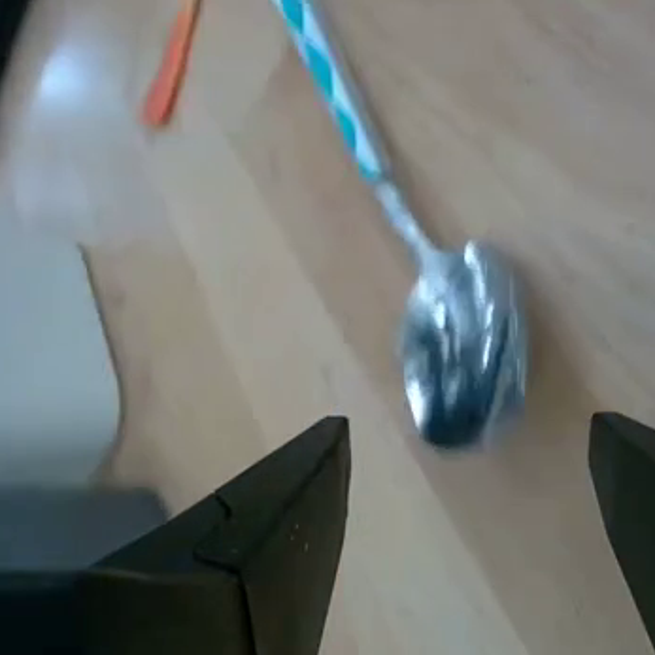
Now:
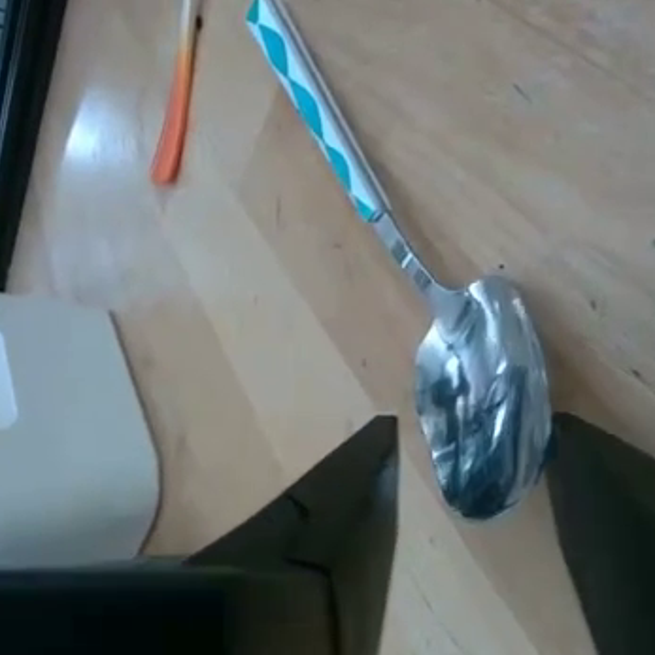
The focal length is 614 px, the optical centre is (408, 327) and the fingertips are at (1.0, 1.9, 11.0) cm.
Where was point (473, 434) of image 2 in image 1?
[456, 375]
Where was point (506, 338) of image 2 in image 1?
[491, 296]
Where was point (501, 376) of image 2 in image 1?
[487, 327]
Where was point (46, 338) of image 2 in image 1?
[15, 263]
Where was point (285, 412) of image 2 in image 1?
[260, 357]
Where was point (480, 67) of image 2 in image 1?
[489, 54]
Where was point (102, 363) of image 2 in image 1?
[70, 294]
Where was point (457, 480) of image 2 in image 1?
[439, 407]
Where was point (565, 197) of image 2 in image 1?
[553, 178]
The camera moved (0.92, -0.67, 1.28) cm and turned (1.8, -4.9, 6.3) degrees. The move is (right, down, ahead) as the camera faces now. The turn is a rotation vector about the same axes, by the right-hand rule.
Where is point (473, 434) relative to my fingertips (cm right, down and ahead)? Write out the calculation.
In image 1: (456, 375)
Lens distortion: small
With the camera's turn undone = (456, 375) rotated by (-1.8, 4.9, -6.3) degrees = (516, 387)
Shift in y = 387 - 434 = -47 px
Pixels from centre = 387 - 327 = 60 px
Depth = (focal length * move down - pixels from centre * move ahead) / shift = (614 * (-0.67) - 60 * 1.28) / (-47) = (-411.38 - 76.8) / (-47) = -488.18 / (-47) = 10.4 cm
Right of the camera = (x - centre x) * depth / focal length = (473 - 408) * 10.4 / 614 = 1.1 cm
Down from the camera = (y - centre y) * depth / focal length = (434 - 327) * 10.4 / 614 = 1.8 cm
From the fingertips = (right, down, depth) - fingertips = (1.1, 1.8, 10.4) - (1.0, 1.9, 11.0) = (0.1, -0.1, -0.6) cm
Would closing now pinch that exact spot? yes
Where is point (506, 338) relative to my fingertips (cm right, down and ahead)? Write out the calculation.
In image 1: (491, 296)
Lens distortion: small
With the camera's turn undone = (491, 296) rotated by (-1.8, 4.9, -6.3) degrees = (542, 303)
Shift in x = 542 - 506 = 36 px
Pixels from centre = 542 - 408 = 134 px
Depth = (focal length * move right - pixels from centre * move ahead) / shift = (614 * 0.92 - 134 * 1.28) / 36 = (564.88 - 171.52) / 36 = 393.36 / 36 = 10.9 cm
Right of the camera = (x - centre x) * depth / focal length = (506 - 408) * 10.9 / 614 = 1.7 cm
Down from the camera = (y - centre y) * depth / focal length = (338 - 327) * 10.9 / 614 = 0.2 cm
From the fingertips = (right, down, depth) - fingertips = (1.7, 0.2, 10.9) - (1.0, 1.9, 11.0) = (0.7, -1.7, -0.1) cm
Would closing now pinch that exact spot? maybe
